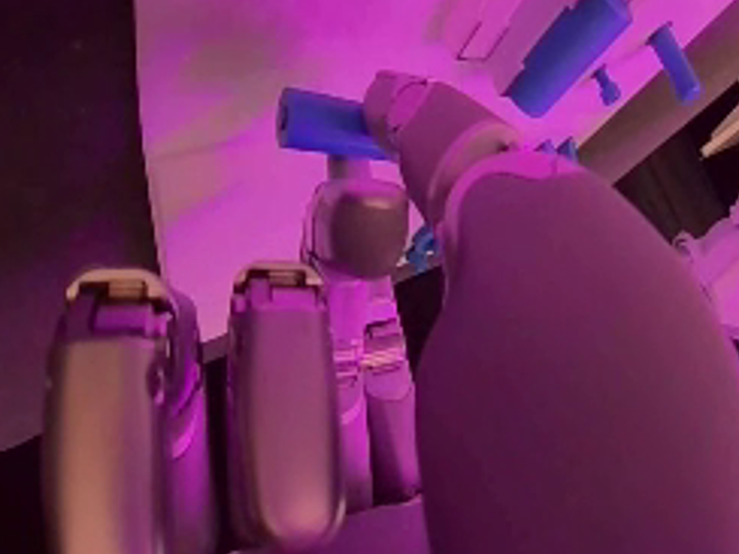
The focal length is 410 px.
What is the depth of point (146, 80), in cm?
9.8
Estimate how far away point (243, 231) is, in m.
0.201
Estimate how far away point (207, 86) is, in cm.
11.4
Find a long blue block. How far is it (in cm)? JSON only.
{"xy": [573, 43], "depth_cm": 15.3}
